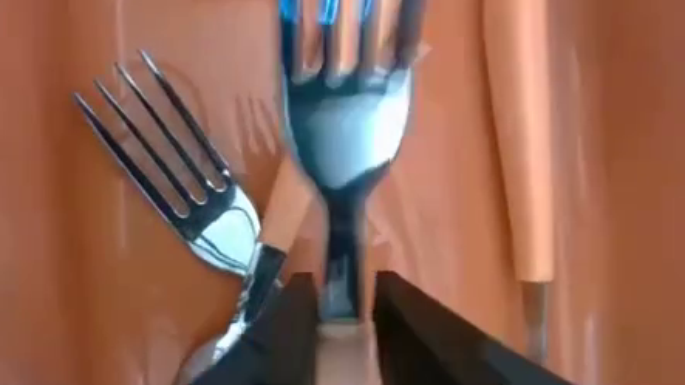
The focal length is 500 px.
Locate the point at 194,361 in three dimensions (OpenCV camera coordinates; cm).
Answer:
(-3.9, 4.5, 12.8)

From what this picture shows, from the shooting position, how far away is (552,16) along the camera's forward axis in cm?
16.7

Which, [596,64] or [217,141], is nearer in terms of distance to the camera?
[217,141]

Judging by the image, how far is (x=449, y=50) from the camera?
0.16m

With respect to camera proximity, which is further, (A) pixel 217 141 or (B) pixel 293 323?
(A) pixel 217 141

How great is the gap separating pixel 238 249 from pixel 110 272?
33 mm

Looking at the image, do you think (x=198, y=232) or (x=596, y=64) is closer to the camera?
(x=198, y=232)

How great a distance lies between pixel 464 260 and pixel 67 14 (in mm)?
128

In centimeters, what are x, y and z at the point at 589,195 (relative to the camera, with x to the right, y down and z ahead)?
(7.6, 0.1, 16.5)

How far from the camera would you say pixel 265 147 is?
0.445 ft

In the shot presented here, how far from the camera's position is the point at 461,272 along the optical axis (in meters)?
0.15

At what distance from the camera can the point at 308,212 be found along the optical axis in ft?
0.44

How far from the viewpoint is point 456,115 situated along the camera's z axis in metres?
0.16

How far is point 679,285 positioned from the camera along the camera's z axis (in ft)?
0.49

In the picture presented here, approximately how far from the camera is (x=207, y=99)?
5.26 inches

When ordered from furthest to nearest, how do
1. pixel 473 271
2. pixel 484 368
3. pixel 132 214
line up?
pixel 473 271
pixel 132 214
pixel 484 368

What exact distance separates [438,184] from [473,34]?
0.05 metres

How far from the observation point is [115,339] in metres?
0.12

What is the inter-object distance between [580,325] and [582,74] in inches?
3.07

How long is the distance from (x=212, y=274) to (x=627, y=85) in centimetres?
13.1

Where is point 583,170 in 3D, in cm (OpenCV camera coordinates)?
(7.4, -0.7, 16.5)

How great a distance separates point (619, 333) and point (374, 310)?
107 millimetres

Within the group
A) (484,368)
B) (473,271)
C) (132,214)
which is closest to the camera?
(484,368)
